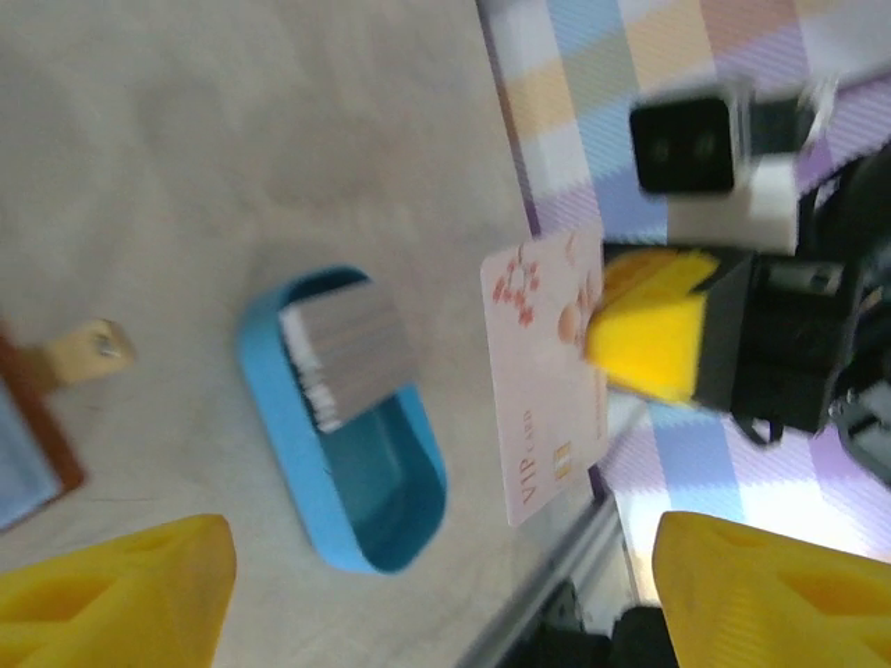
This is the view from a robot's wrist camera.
**Question:** Sideways, where's the card at (543,285) compared to the fingertips?
1) 3.0 centimetres left
2) 3.0 centimetres right
**Answer:** 2

**Question:** In which direction and by how much should the end effector translate sideways to align with the blue tray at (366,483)?
1) 4.9 centimetres right
2) 4.9 centimetres left
**Answer:** 2

**Question:** How far ahead of your fingertips is the blue tray, counting only the way the gripper faces?
1) 64.5 centimetres
2) 108.8 centimetres
3) 22.7 centimetres
4) 38.3 centimetres
**Answer:** 3

**Question:** How should the TCP move vertically in its camera image, up or down, to point straight at the card at (543,285)?
1) up
2) down
**Answer:** 1

**Question:** Distance the end effector must still advance to draw even with the card at (543,285)?
1) 13.6 centimetres
2) 4.6 centimetres
3) 7.9 centimetres
4) 23.3 centimetres
**Answer:** 3

